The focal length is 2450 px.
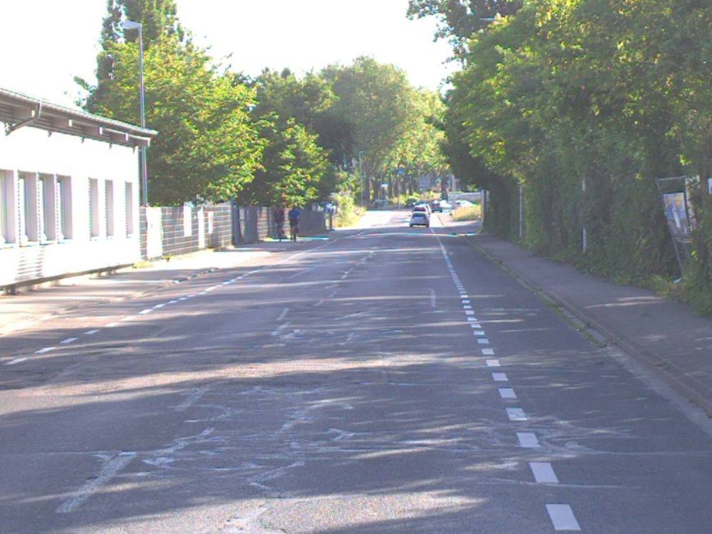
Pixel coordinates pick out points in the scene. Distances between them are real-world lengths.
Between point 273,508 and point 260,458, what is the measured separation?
2332 mm

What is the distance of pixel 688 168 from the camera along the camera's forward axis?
44.2 m

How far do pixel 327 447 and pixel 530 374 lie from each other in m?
6.39

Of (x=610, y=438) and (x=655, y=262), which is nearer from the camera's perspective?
(x=610, y=438)

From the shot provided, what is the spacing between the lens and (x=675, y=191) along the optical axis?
44593mm

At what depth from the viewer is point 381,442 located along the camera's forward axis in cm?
1543

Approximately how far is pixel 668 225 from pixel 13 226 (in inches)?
476

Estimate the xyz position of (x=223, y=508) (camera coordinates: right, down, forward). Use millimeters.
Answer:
(-663, 1204, 12329)

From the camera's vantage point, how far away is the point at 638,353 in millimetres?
24805

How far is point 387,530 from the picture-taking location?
37.2 ft

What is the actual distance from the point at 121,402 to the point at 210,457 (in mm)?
4448

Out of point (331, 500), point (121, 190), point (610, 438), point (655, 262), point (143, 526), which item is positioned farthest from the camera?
point (121, 190)

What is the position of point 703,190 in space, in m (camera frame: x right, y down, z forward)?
(5.56, -1.22, 38.96)

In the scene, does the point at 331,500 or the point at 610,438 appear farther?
the point at 610,438

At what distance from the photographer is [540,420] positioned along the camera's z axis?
1722 centimetres

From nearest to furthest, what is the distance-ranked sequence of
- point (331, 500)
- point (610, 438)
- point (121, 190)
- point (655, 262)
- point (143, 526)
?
point (143, 526)
point (331, 500)
point (610, 438)
point (655, 262)
point (121, 190)

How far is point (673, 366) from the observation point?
2259 cm

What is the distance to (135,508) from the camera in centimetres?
1216

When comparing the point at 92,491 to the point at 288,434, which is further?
the point at 288,434

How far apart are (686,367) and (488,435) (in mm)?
6945

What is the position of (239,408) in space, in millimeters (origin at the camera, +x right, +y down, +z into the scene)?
(-847, 1027, 17917)

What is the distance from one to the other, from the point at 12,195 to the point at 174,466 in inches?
1255

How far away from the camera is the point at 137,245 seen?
62874 millimetres
